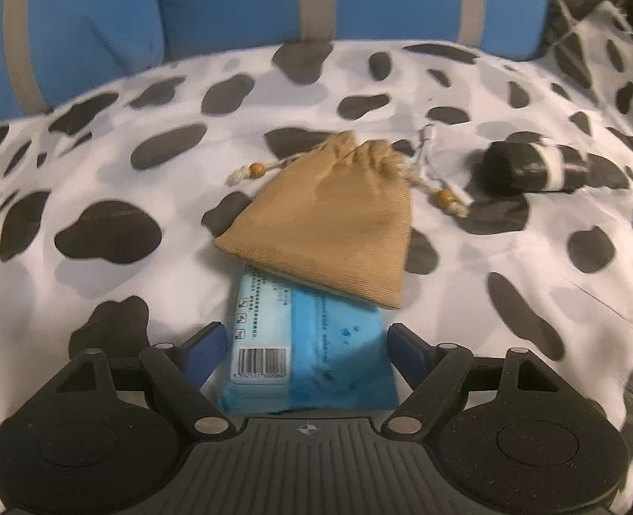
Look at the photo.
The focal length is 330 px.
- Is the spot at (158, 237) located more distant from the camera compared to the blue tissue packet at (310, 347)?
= yep
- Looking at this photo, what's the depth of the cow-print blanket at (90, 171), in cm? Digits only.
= 20.5
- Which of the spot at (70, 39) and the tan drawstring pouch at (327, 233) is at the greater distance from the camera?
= spot at (70, 39)
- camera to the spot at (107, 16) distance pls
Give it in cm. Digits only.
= 24.2
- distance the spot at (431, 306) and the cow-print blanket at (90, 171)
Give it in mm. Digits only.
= 259
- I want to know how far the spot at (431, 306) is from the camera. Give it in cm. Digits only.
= 16.9
